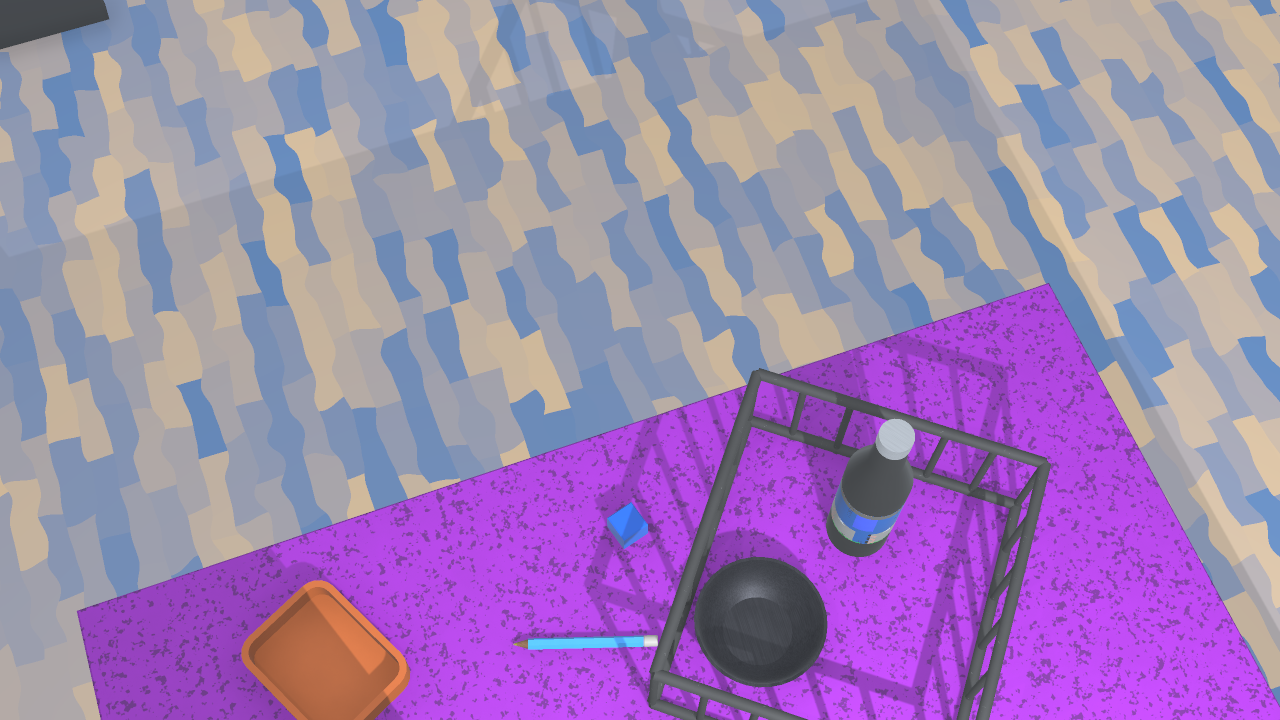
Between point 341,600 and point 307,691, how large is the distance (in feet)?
0.28

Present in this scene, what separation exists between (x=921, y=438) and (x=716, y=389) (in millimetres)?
824

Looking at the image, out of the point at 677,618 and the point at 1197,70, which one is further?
the point at 1197,70

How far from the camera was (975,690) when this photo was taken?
135.3cm

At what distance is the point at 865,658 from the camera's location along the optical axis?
141.3 cm

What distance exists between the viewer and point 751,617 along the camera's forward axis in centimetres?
142.4

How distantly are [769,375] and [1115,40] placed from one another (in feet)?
4.90

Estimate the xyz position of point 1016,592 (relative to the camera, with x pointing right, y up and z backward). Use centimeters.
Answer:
(32.4, -20.0, -131.6)

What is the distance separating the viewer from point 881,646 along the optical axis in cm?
141.8

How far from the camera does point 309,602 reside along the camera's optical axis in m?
1.43

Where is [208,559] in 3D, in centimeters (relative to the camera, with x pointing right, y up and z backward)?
(-61.8, -28.6, -219.0)

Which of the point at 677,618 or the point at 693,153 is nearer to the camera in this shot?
the point at 677,618

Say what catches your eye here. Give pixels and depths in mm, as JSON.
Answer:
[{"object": "tray", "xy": [325, 658], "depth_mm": 1403}, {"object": "pencil", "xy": [589, 642], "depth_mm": 1406}]

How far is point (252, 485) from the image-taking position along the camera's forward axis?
223.9 cm

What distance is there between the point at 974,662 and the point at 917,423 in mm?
227

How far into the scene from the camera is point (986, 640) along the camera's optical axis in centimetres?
137.8

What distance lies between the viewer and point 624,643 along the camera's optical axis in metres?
1.41

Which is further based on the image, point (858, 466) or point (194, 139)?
point (194, 139)
